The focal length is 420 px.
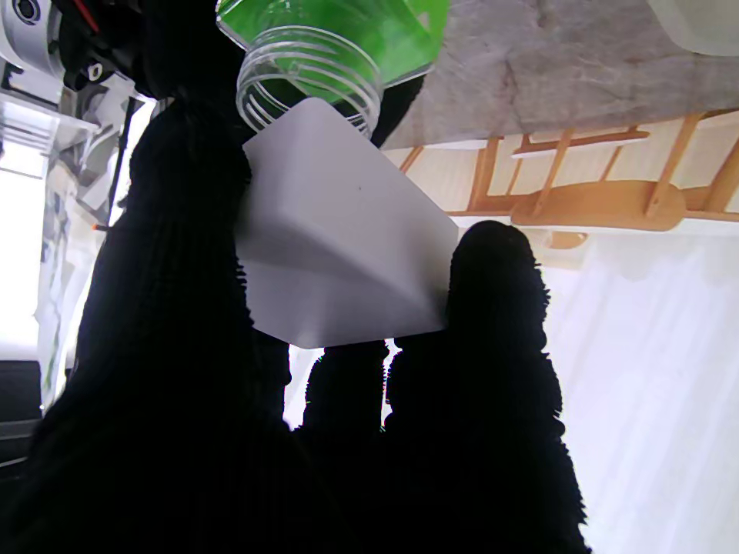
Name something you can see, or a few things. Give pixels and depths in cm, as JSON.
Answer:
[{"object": "scraper", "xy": [336, 238], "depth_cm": 8.4}]

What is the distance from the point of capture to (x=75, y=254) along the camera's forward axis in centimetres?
130.9

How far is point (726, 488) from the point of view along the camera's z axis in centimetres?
29.8

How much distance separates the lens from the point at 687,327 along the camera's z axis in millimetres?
361

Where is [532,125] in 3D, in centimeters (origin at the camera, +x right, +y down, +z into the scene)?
(18.3, -17.3, 50.4)

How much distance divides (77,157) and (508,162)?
1.737m

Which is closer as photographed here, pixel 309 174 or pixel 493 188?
pixel 309 174

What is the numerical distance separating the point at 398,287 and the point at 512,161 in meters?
0.548

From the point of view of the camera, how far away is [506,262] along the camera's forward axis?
0.307 ft

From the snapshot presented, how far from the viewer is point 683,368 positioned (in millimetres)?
348

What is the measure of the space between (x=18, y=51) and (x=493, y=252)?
23.7 cm

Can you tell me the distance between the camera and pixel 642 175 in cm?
46.1

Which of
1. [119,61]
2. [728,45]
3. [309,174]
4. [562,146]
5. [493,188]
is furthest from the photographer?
[493,188]

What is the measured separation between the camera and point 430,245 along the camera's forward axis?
110mm

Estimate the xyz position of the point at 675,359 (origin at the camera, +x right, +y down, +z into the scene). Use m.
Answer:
(0.239, 0.065, 0.355)

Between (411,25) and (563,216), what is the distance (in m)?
0.412

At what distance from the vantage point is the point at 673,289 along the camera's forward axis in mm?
384

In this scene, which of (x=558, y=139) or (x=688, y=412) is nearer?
(x=688, y=412)
